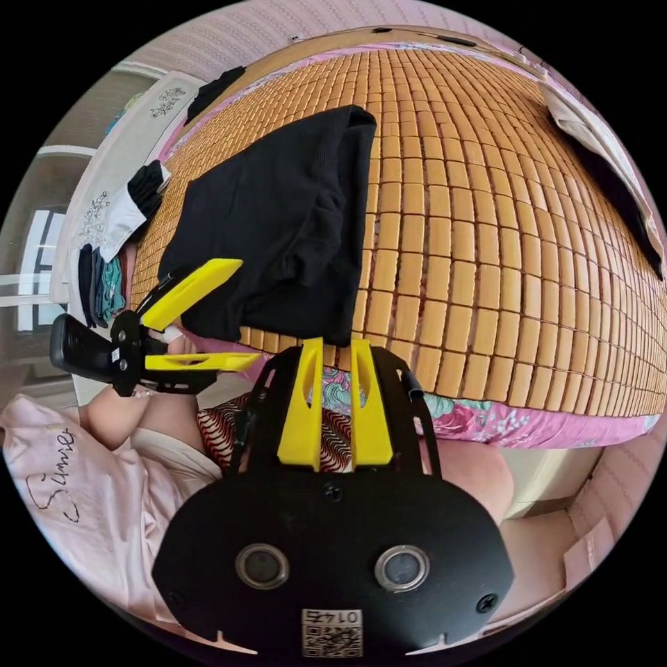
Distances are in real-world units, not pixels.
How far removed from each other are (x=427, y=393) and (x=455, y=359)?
0.125ft

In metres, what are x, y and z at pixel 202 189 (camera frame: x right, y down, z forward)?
(-0.270, -0.307, 0.269)

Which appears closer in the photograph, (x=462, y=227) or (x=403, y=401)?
(x=403, y=401)

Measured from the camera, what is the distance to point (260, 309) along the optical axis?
0.705 feet

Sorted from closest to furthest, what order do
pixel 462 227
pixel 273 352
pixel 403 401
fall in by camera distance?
pixel 403 401 → pixel 462 227 → pixel 273 352

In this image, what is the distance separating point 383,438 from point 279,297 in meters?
0.18

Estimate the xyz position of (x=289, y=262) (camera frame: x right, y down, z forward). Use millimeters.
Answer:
(-48, -81, 192)

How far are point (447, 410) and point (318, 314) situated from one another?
151 mm

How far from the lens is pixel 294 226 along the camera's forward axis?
0.628 ft

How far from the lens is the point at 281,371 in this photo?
91 mm

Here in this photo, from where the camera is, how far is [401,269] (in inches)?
6.21

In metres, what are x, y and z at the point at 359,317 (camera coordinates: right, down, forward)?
(0.022, -0.020, 0.174)

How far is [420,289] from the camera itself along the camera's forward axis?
0.15 meters

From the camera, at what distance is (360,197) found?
158 mm

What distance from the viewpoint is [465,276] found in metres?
0.14

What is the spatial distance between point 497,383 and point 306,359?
159 millimetres

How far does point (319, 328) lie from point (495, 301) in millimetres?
162

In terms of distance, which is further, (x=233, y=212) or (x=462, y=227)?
(x=233, y=212)

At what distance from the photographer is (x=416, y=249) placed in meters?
0.15

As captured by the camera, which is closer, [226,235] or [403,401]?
[403,401]

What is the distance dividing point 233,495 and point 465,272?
0.647 feet

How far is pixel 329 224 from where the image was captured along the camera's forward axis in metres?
0.17

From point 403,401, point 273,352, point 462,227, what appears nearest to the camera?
point 403,401
